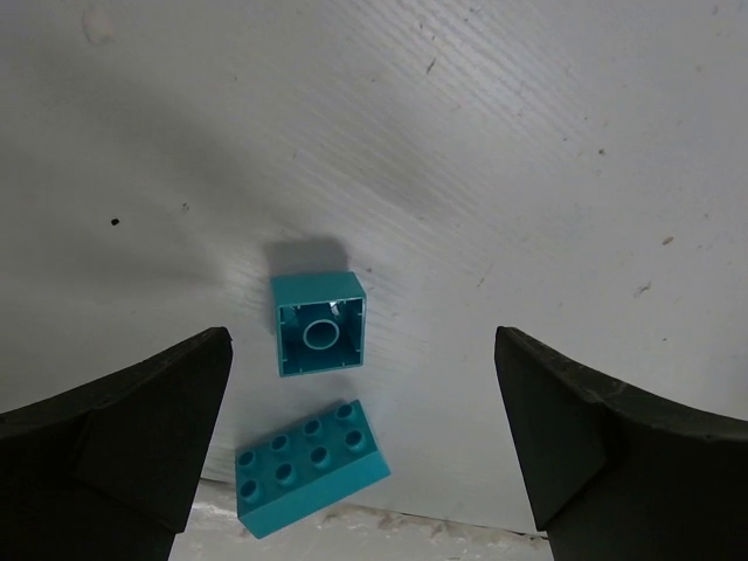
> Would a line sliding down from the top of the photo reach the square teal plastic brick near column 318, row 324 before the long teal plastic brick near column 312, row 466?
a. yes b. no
a
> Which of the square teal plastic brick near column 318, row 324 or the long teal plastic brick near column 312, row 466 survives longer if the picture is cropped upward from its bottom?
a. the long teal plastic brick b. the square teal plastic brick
b
